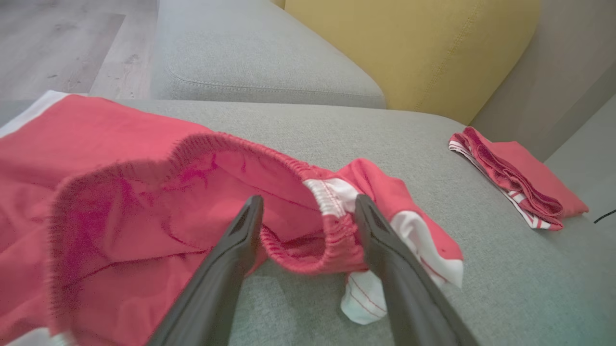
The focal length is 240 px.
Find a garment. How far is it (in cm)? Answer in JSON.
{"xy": [546, 203], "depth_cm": 27.2}
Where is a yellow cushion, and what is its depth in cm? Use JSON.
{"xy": [437, 48], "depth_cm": 55.7}
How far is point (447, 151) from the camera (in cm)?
35.7
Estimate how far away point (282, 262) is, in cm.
11.9
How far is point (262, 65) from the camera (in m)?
0.497
